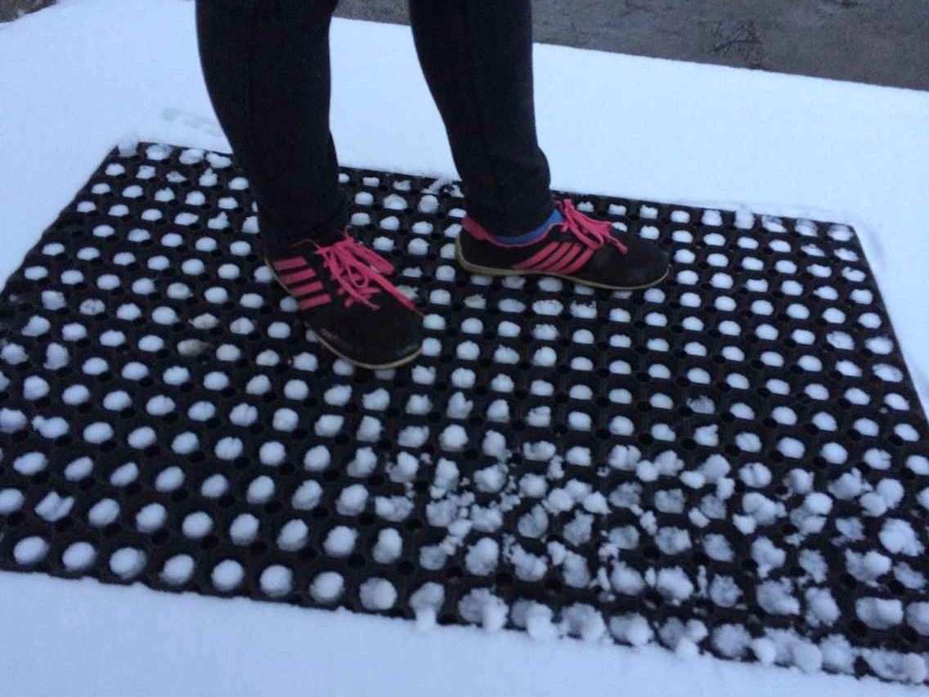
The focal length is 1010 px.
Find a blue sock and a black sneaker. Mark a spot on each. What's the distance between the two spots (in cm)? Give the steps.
Blue sock: at (531, 232), depth ≈ 119.1 cm
Black sneaker: at (567, 253), depth ≈ 120.8 cm
Gap across the image ≈ 4.9 cm
Depth gap = 120.8 - 119.1 = 1.7 cm
Straight-line distance = sqrt(gap across the image^2 + depth gap^2) = sqrt(4.9^2 + 1.7^2) = 5.2 cm
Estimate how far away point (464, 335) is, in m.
1.18
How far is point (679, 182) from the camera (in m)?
1.40
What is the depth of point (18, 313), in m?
1.16
